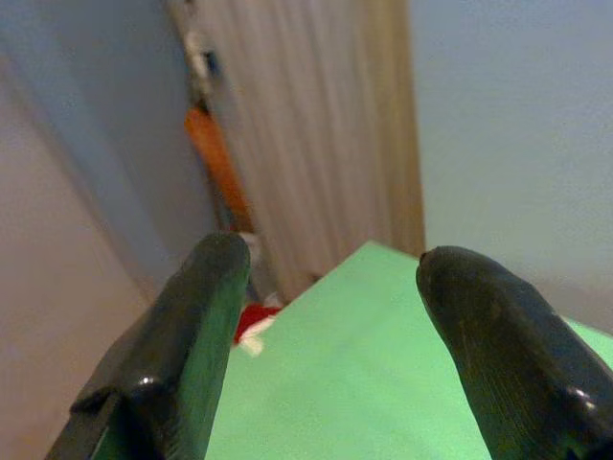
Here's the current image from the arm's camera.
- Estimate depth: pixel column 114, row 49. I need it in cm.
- approximately 77.8 cm
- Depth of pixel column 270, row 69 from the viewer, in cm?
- approximately 61.8 cm
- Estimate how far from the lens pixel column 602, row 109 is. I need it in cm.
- approximately 30.0 cm
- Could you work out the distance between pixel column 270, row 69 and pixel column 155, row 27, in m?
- approximately 0.383 m
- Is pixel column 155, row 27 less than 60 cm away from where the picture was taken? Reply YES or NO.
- NO
